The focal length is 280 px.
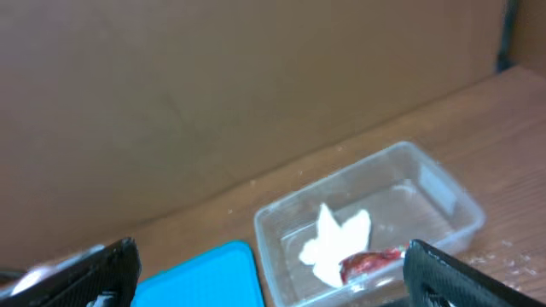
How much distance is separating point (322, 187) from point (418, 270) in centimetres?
43.1

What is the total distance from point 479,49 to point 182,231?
31.61 inches

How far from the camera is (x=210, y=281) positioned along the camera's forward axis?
57.3 cm

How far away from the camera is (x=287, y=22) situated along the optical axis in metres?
0.475

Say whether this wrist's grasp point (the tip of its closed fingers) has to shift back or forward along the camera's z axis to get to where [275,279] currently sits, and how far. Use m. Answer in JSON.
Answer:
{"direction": "forward", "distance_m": 0.337}

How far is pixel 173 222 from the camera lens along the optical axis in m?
0.736

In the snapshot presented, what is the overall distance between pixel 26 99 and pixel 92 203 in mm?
297

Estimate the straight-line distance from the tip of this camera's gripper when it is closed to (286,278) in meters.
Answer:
0.441

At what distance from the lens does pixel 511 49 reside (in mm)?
609

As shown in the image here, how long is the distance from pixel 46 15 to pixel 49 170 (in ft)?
1.094

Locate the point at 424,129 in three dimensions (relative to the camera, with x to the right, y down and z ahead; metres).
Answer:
(0.349, -0.052, 0.624)

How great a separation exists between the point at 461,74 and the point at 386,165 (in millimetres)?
315

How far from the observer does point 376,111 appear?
0.650 meters

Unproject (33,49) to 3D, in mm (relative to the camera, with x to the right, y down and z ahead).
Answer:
(-365, -159, 422)

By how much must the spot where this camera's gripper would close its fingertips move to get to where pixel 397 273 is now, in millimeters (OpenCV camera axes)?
(182, 139, 299)

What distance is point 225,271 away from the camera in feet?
1.883

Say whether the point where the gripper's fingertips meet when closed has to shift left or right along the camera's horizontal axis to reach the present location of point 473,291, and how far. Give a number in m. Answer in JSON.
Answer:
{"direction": "right", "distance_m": 0.047}

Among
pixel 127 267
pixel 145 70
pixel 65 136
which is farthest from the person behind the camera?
pixel 65 136

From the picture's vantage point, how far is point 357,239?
0.489m

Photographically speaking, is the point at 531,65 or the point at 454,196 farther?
the point at 531,65

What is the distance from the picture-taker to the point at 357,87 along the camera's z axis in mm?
594

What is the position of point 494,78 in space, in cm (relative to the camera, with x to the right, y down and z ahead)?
(51.9, -17.0, 63.5)

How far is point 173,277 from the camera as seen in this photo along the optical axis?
613mm

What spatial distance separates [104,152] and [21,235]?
38.2 cm

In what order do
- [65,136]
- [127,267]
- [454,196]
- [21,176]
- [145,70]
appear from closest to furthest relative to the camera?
[127,267]
[454,196]
[145,70]
[65,136]
[21,176]

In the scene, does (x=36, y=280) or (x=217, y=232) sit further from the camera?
(x=217, y=232)

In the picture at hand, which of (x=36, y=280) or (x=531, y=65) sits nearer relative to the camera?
(x=36, y=280)
